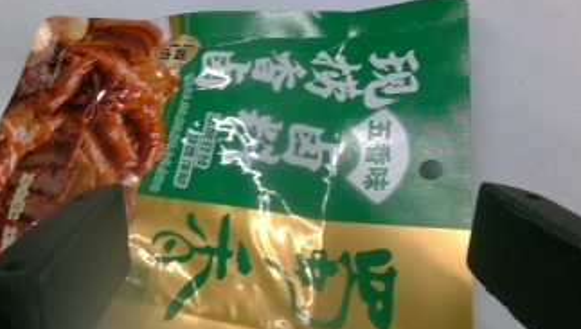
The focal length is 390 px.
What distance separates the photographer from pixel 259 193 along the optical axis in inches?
6.23

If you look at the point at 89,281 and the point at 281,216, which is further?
the point at 281,216

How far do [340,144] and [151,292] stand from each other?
0.318ft

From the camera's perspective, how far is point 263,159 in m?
0.163

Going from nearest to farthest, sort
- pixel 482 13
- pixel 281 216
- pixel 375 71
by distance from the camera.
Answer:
pixel 281 216 → pixel 375 71 → pixel 482 13

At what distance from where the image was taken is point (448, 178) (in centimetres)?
14.9

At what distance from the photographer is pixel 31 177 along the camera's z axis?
6.87 inches

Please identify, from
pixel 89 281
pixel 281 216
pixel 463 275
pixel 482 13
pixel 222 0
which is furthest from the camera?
pixel 222 0

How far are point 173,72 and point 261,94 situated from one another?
4.8 cm

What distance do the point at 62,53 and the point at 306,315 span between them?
18.8 centimetres

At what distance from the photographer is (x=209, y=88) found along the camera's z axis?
18.1 cm

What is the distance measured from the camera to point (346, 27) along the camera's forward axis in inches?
7.34

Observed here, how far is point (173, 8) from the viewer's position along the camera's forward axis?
22.1 cm

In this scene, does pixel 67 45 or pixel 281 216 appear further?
pixel 67 45

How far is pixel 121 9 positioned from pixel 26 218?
0.436ft

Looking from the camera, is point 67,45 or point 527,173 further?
point 67,45

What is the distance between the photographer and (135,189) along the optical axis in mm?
164

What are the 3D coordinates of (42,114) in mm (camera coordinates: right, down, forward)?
(-127, -26, 191)

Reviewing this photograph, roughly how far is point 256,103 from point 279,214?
5.2cm

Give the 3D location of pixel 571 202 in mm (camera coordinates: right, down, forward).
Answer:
(107, 15, 156)

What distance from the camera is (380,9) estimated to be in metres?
0.186

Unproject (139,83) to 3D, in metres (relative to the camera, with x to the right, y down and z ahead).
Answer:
(-0.075, -0.040, 0.189)

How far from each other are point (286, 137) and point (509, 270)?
0.328ft
